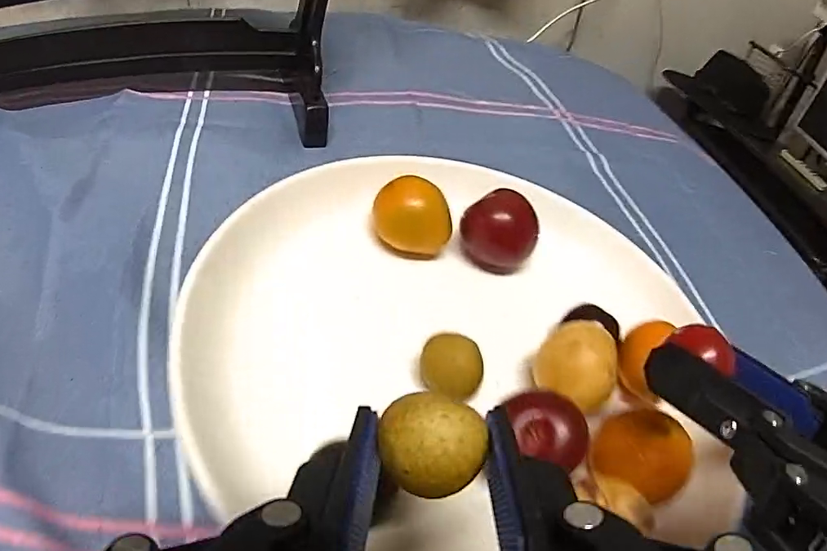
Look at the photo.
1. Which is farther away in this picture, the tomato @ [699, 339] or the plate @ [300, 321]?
The plate
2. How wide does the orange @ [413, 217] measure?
3.9 cm
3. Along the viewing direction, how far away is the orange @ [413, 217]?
24.1 cm
